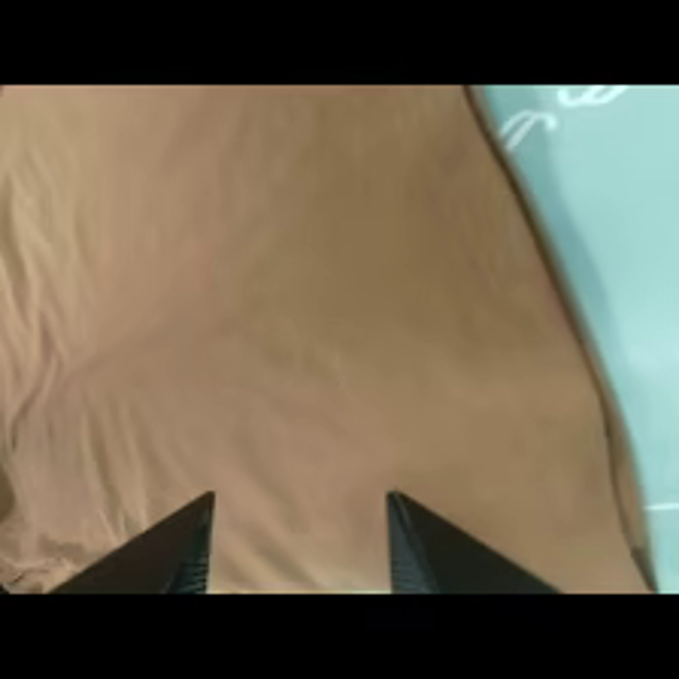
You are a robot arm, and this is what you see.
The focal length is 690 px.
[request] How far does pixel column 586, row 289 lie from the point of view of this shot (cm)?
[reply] Looks like 20.2 cm.
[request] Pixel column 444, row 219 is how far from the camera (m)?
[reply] The depth is 0.228 m.
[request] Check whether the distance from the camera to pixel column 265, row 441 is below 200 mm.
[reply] No.
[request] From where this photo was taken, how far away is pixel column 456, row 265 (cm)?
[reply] Roughly 23.0 cm from the viewpoint.
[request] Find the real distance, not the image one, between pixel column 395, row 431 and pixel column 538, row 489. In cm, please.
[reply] The distance is about 6.0 cm.
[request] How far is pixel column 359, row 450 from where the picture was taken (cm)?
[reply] The camera is 29.1 cm from pixel column 359, row 450.
